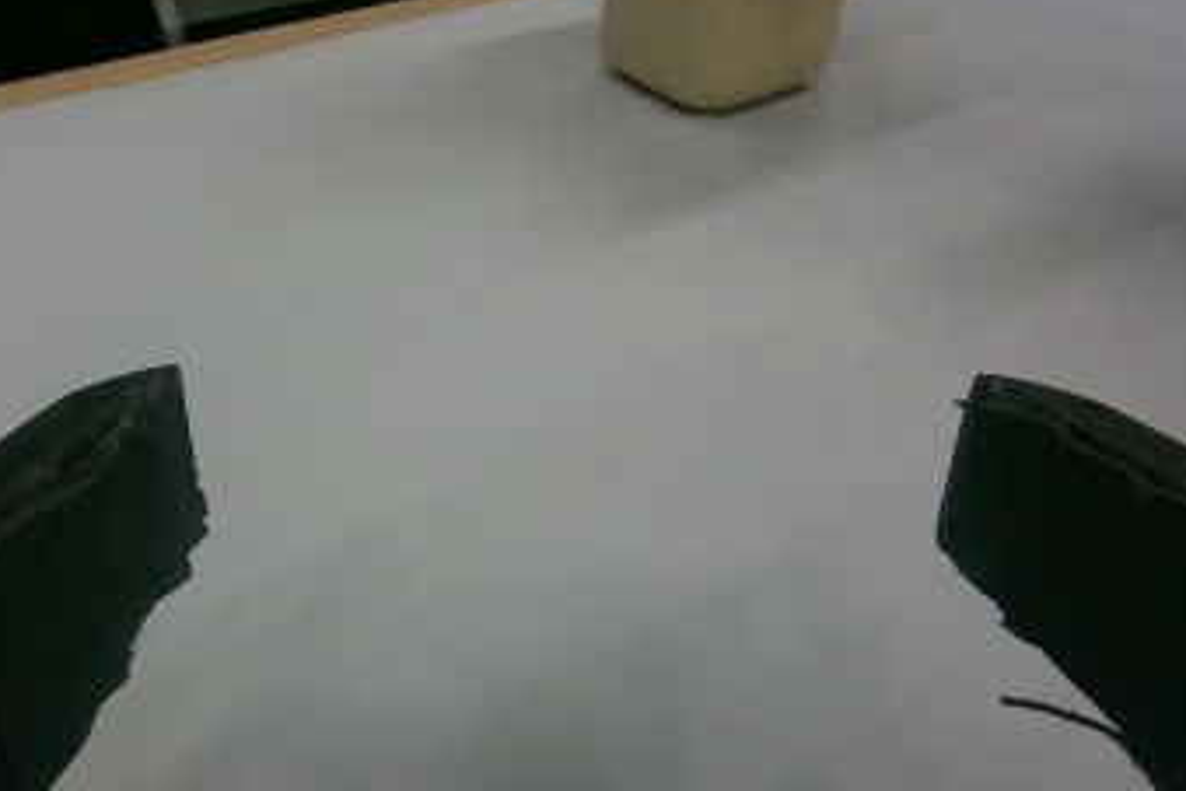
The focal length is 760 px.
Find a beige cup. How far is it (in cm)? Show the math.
Pixel: (722, 15)
Endpoints: (603, 29), (837, 29)
Size in the image = 837 - 603 = 234 px
Physical size ≈ 9.7 cm
Distance from the camera = focal length · physical size / size in the image = 760 · 9.7 / 234 = 31.5 cm
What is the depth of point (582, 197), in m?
0.274
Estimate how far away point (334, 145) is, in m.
0.311
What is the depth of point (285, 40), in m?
0.464
